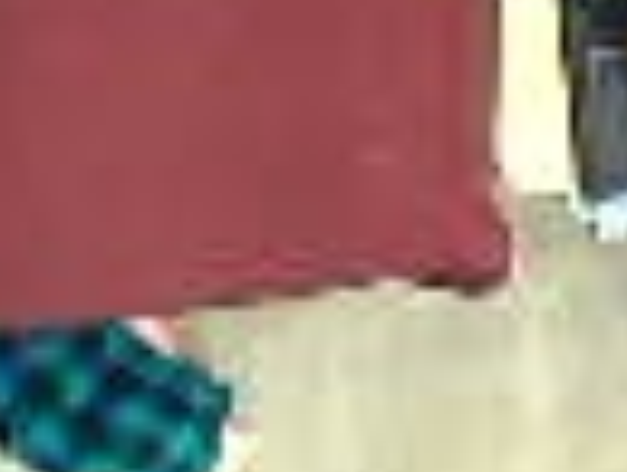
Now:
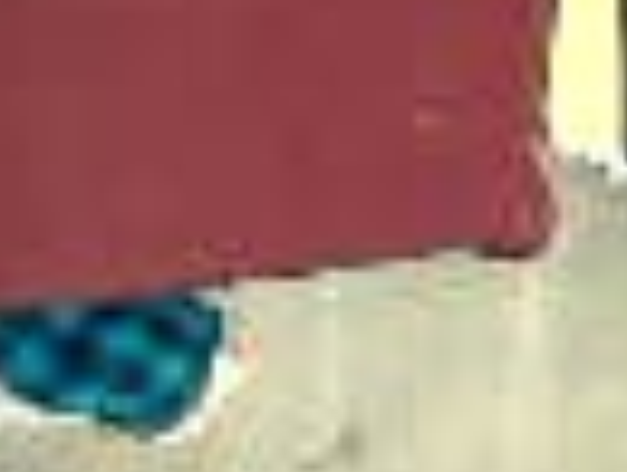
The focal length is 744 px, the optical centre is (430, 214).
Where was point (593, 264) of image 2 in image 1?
[591, 327]
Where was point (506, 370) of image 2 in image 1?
[514, 436]
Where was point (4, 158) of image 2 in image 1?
[14, 199]
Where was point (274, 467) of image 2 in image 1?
out of view
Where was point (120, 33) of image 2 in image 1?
[108, 93]
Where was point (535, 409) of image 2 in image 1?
[548, 470]
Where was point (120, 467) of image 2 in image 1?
out of view
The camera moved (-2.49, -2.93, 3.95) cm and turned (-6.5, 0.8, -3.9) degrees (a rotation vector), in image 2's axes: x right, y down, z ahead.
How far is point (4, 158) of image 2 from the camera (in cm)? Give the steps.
In image 1: (14, 199)
Lens distortion: too large to triangulate
Depth ≈ 22.7 cm
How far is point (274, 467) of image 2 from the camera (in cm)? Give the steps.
In image 1: out of view, so can't triangulate
Depth ≈ 123.5 cm
